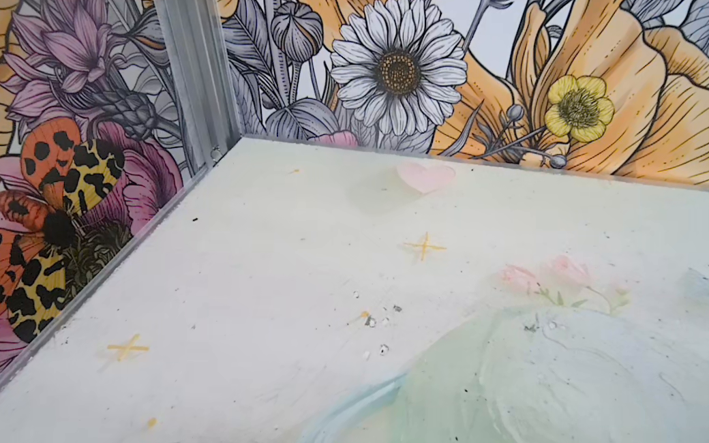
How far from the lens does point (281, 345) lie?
261mm

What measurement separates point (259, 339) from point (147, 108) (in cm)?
25.6

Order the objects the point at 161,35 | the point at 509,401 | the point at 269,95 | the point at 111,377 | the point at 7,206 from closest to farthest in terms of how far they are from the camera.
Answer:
the point at 509,401, the point at 111,377, the point at 7,206, the point at 161,35, the point at 269,95

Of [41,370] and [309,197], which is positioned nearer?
[41,370]

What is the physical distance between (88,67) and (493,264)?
1.060 feet

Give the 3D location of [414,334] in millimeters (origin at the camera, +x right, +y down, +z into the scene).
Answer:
(36, 62, 262)

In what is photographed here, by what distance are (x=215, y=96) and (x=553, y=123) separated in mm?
331

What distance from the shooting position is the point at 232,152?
44.8 centimetres

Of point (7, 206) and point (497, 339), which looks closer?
point (497, 339)

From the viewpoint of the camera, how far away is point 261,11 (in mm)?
449

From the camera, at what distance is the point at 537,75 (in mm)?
405

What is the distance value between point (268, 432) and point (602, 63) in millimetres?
375

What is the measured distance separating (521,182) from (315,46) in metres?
0.226

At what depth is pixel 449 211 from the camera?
359 mm

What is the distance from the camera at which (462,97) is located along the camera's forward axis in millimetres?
436

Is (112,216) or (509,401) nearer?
(509,401)

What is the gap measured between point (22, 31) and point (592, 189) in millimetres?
423

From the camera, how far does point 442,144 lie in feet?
1.526

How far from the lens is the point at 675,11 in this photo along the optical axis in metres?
0.351

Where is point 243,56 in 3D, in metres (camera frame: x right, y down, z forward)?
(-0.107, -0.151, 0.477)

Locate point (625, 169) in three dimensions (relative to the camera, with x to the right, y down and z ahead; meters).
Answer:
(0.260, -0.046, 0.423)

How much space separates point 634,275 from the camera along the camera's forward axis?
295mm

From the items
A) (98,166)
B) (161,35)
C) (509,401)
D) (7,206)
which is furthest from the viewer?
(161,35)
